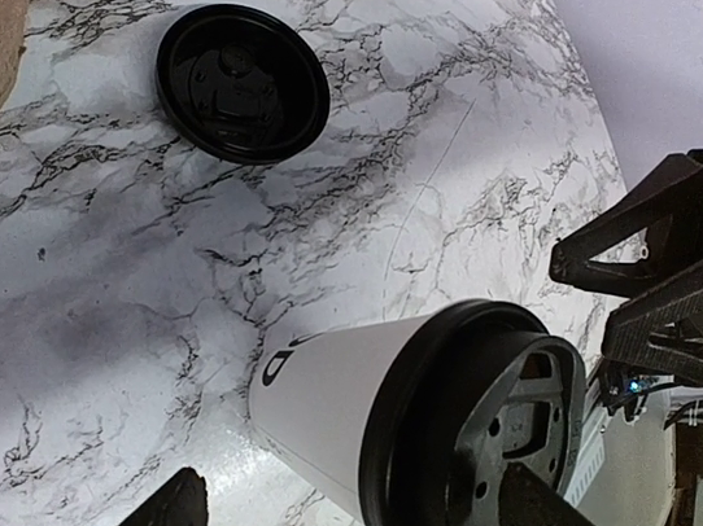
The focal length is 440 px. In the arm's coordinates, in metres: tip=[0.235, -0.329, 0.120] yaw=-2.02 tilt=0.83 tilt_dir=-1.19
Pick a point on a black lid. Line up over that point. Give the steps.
Black lid: pixel (243, 86)
Going straight down, the gripper lands at: (348, 489)
Gap right in the picture ~ 0.014 m (measured in the arm's xy plane; from this camera angle, the point appears left of the landing spot)
Gap up in the picture ~ 0.162 m
Picture right, in the arm's axes = (cos(yaw), sin(yaw)) = (cos(-2.02), sin(-2.02)) = (-0.434, -0.901)
Picture up, in the arm's axes = (-sin(yaw), cos(yaw)) = (0.901, -0.434)
Move = gap right * picture right + gap up * picture up = 0.014 * (-0.434, -0.901) + 0.162 * (0.901, -0.434) = (0.140, -0.083) m
Goal = tip + move = (0.235, -0.329) + (0.140, -0.083) = (0.375, -0.412) m
Length of the move = sqrt(0.140**2 + (-0.083)**2) = 0.163 m
Already lined up (within 0.02 m)? 0.163 >= 0.02, so no
